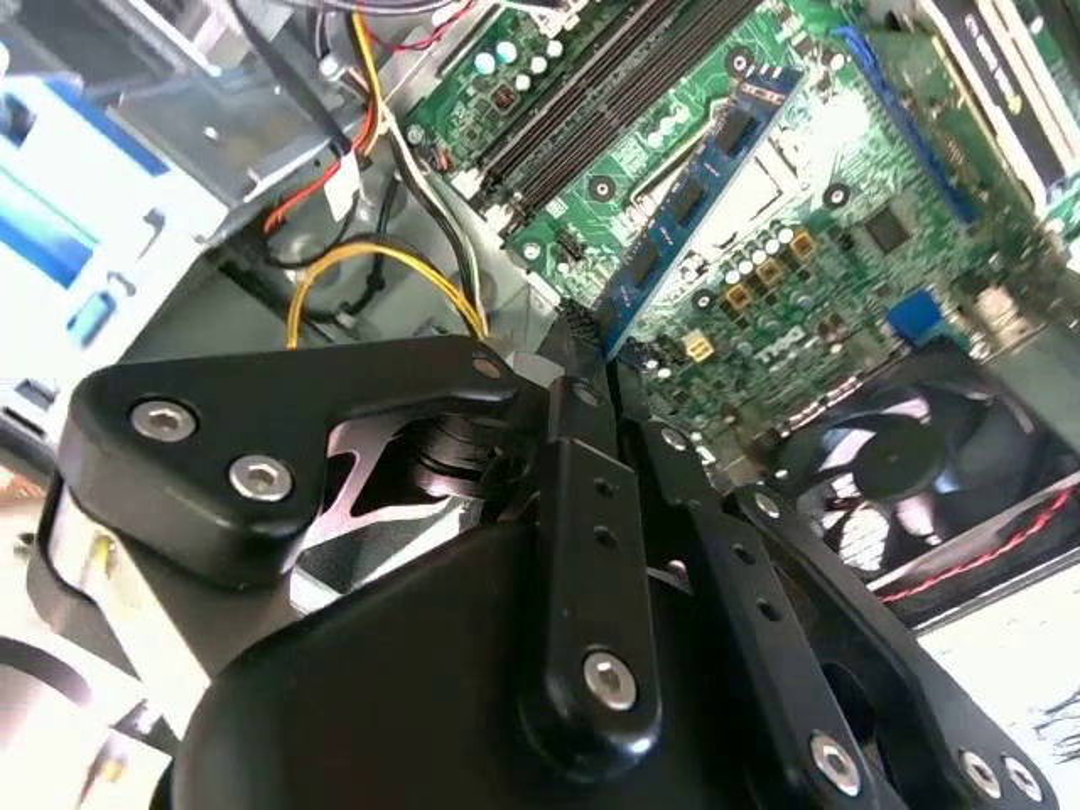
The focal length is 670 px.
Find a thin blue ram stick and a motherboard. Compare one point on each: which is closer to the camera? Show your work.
Thin blue ram stick: at (755, 102), depth ≈ 14.4 cm
Motherboard: at (778, 193), depth ≈ 29.4 cm
Depths: 14.4 < 29.4
Answer: thin blue ram stick
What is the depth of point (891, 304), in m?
0.33
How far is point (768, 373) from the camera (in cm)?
34.7
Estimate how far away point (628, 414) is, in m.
0.13
